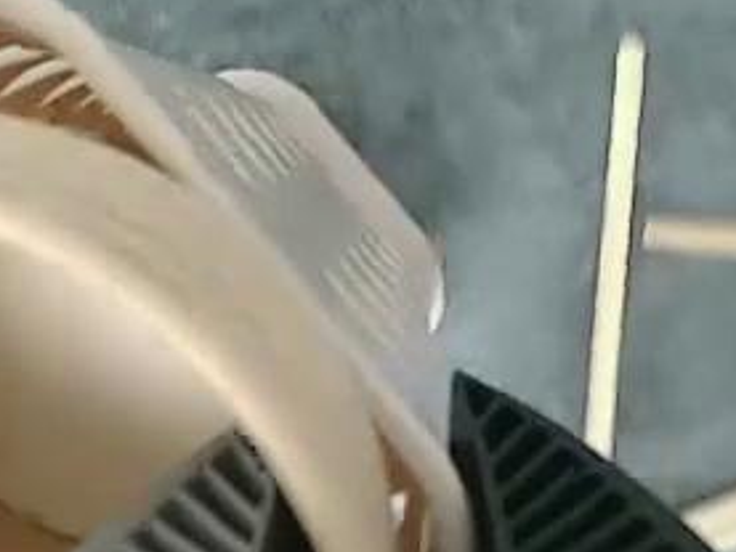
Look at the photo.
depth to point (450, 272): 25.1 cm.
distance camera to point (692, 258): 24.4 cm.
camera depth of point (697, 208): 24.3 cm.
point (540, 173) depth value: 24.6 cm.
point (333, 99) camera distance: 25.1 cm.
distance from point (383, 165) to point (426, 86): 1.9 cm.
